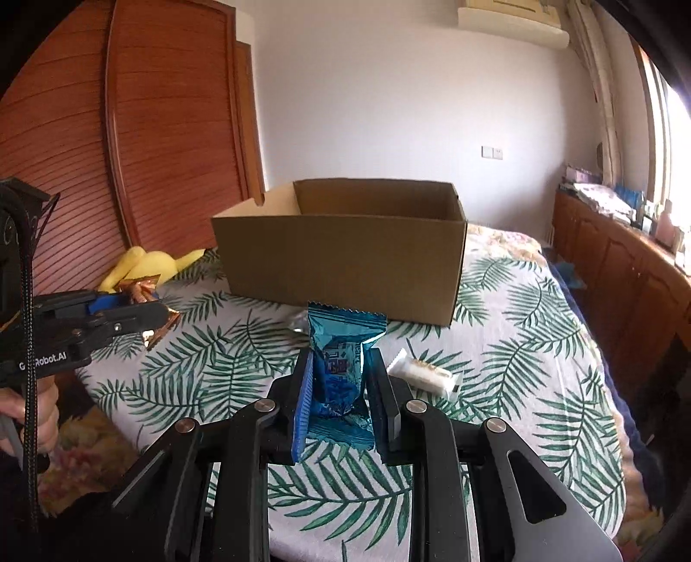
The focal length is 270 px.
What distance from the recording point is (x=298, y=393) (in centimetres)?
8.6

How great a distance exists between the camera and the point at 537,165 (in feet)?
4.804

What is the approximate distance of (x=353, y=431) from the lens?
9.9 centimetres

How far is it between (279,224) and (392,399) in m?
0.239

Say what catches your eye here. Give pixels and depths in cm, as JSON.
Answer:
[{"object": "blue foil snack packet", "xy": [341, 350], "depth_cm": 11.2}, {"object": "white wrapped bar", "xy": [426, 374], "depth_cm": 21.3}]

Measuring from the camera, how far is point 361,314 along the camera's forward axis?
122mm

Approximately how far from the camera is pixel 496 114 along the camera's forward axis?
1400mm

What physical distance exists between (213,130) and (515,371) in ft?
4.433

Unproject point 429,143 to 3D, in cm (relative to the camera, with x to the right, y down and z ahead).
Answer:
(68.7, -108.0, 171.8)

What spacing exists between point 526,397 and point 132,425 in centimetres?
37.8

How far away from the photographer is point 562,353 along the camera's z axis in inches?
8.46

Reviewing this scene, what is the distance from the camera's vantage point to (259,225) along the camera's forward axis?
0.288 metres

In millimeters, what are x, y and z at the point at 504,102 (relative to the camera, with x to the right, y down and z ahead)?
(1224, -1354, 1319)

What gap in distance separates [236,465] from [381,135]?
7.079 ft

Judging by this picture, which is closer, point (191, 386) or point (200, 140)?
point (191, 386)

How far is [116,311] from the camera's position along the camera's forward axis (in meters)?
0.120

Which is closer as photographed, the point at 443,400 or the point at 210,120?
the point at 443,400

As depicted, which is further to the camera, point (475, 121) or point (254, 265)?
point (475, 121)
